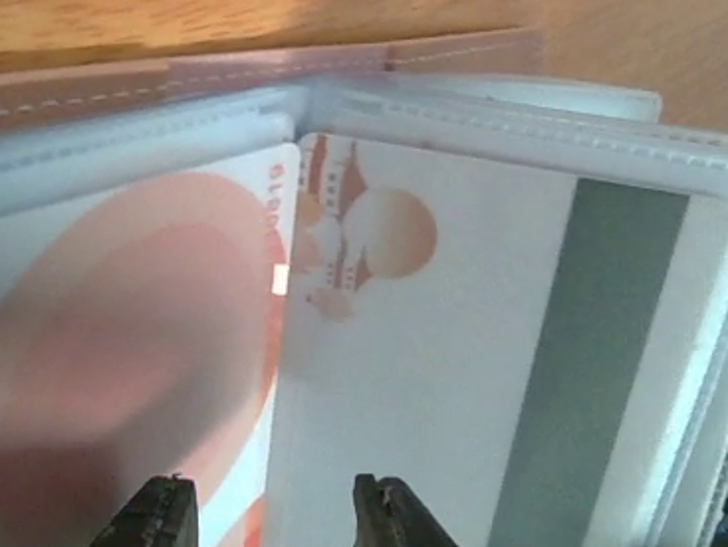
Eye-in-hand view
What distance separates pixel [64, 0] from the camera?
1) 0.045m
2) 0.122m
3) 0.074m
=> 3
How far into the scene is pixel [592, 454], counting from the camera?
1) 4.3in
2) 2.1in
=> 1
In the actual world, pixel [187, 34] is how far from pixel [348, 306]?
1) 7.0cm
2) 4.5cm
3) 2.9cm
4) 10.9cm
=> 2
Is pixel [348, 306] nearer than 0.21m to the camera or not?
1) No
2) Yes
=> 2
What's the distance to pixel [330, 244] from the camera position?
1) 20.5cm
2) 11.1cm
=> 2
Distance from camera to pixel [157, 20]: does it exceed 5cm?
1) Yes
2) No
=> 1
